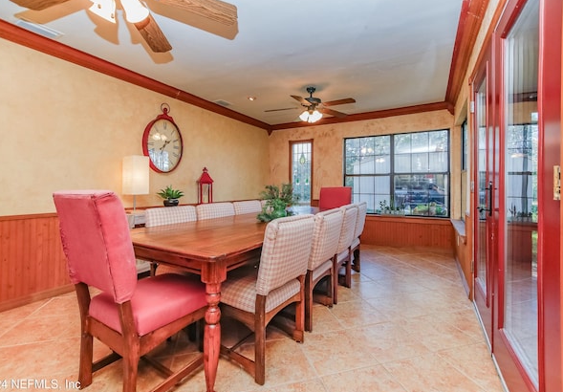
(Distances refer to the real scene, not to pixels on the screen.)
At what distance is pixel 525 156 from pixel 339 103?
8.36 feet

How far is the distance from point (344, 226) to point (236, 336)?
4.30 feet

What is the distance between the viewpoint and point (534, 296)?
4.08 feet

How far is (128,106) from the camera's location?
351cm

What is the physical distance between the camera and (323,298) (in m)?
2.71

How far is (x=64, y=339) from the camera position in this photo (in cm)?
203

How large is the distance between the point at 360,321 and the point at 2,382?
8.04 feet

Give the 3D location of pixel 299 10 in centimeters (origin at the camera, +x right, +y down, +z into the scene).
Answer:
(15, -157, 225)

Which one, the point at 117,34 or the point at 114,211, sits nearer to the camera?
the point at 114,211

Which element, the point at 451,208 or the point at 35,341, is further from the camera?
the point at 451,208

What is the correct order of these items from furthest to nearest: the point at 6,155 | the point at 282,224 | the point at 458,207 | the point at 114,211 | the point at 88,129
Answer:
the point at 458,207
the point at 88,129
the point at 6,155
the point at 282,224
the point at 114,211

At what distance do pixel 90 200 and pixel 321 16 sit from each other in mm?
2308

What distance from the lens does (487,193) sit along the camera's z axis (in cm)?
199

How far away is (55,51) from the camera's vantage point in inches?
108

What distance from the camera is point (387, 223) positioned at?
5257 millimetres

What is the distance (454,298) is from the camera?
9.18 feet

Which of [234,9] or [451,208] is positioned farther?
[451,208]

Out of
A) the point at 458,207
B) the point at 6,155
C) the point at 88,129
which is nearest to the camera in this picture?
the point at 6,155

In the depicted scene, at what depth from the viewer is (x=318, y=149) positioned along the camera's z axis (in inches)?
236

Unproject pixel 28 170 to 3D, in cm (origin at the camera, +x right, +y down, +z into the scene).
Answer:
(-251, -25, 264)

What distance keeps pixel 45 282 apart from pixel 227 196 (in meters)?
2.98

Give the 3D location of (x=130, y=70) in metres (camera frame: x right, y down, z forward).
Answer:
(-1.94, -1.61, 3.40)

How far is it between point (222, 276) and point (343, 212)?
1337mm
